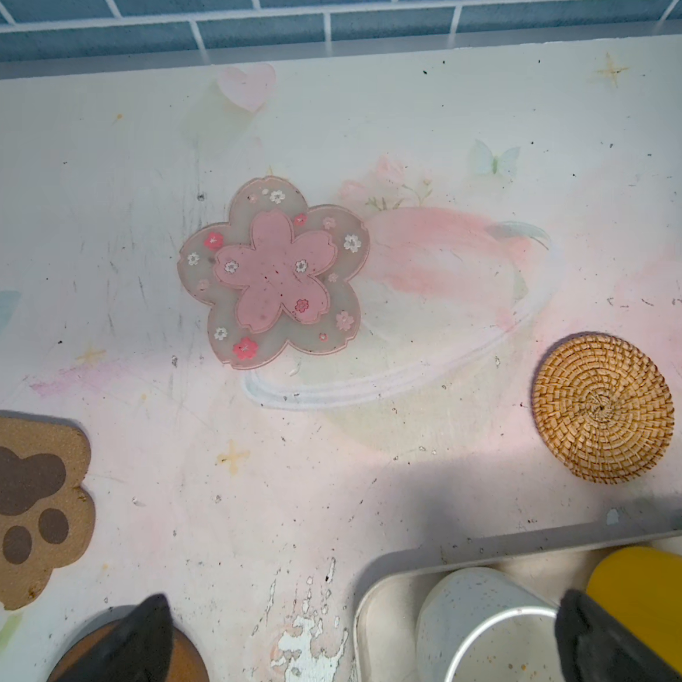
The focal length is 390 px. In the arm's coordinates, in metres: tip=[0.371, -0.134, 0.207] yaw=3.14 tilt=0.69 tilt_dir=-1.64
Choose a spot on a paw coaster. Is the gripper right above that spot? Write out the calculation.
Paw coaster: pixel (8, 509)
Going straight down, the gripper lands at: (352, 506)
Gap right in the image ~ -0.245 m
Gap up in the image ~ 0.001 m
Image right, in the arm's axes = (cos(yaw), sin(yaw)) = (cos(3.14), sin(3.14)) = (-1.000, 0.002)
Image up, in the arm's axes = (-sin(yaw), cos(yaw)) = (-0.002, -1.000)
Move = gap right * image right + gap up * image up = -0.245 * (-1.000, 0.002) + 0.001 * (-0.002, -1.000) = (0.245, -0.001) m
Goal = tip + move = (0.371, -0.134) + (0.245, -0.001) = (0.616, -0.135) m
Length of the move = sqrt(0.245**2 + (-0.001)**2) = 0.245 m
Lined up (within 0.02 m)? 0.245 >= 0.02, so no
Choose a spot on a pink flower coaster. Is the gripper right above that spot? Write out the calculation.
Pink flower coaster: pixel (273, 273)
Going straight down, the gripper lands at: (352, 506)
Gap right in the image ~ -0.063 m
Gap up in the image ~ 0.170 m
Image right, in the arm's axes = (cos(yaw), sin(yaw)) = (cos(3.14), sin(3.14)) = (-1.000, 0.002)
Image up, in the arm's axes = (-sin(yaw), cos(yaw)) = (-0.002, -1.000)
Move = gap right * image right + gap up * image up = -0.063 * (-1.000, 0.002) + 0.170 * (-0.002, -1.000) = (0.063, -0.170) m
Goal = tip + move = (0.371, -0.134) + (0.063, -0.170) = (0.434, -0.304) m
Length of the move = sqrt(0.063**2 + (-0.170)**2) = 0.181 m
Lined up (within 0.02 m)? 0.181 >= 0.02, so no
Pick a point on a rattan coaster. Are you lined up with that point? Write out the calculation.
Rattan coaster: pixel (603, 407)
Going straight down, the gripper lands at: (352, 506)
Gap right in the image ~ 0.195 m
Gap up in the image ~ 0.066 m
Image right, in the arm's axes = (cos(yaw), sin(yaw)) = (cos(3.14), sin(3.14)) = (-1.000, 0.002)
Image up, in the arm's axes = (-sin(yaw), cos(yaw)) = (-0.002, -1.000)
Move = gap right * image right + gap up * image up = 0.195 * (-1.000, 0.002) + 0.066 * (-0.002, -1.000) = (-0.195, -0.066) m
Goal = tip + move = (0.371, -0.134) + (-0.195, -0.066) = (0.176, -0.200) m
Length of the move = sqrt((-0.195)**2 + (-0.066)**2) = 0.206 m
Lined up (within 0.02 m)? 0.206 >= 0.02, so no
